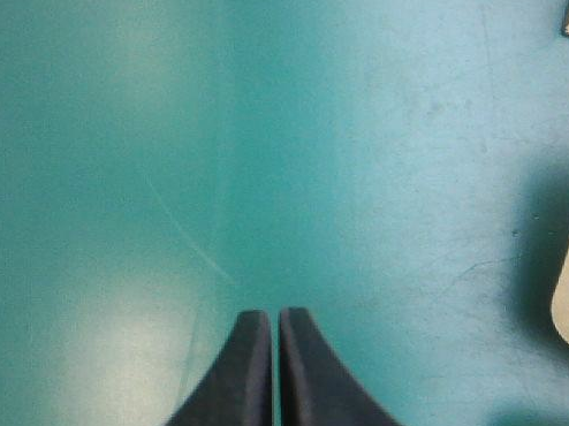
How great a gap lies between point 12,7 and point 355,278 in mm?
280

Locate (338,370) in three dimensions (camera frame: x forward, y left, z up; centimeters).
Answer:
(9.1, -0.8, -2.5)

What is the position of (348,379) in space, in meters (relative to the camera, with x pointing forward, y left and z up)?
(0.089, -0.010, -0.026)

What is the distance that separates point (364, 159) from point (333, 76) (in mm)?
53

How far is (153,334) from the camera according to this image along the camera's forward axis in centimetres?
32.4

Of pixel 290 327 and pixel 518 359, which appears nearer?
pixel 290 327

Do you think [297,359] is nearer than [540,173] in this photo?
Yes

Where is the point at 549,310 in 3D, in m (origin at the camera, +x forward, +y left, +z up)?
(0.298, -0.135, -0.050)

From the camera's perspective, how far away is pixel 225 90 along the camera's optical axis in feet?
1.116

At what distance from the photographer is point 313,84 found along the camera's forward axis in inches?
13.12

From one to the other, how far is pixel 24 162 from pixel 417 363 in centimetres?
26.0

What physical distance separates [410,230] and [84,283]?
190 mm

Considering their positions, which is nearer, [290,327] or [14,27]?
[290,327]

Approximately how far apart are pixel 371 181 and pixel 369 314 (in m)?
0.074

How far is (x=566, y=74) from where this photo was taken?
1.036 ft

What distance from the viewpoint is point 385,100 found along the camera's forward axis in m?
0.326

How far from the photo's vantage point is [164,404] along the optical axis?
0.317 meters

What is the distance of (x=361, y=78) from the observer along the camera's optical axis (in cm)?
33.0

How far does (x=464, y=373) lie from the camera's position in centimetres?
29.9

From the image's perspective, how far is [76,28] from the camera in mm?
358

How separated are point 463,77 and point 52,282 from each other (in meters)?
0.266
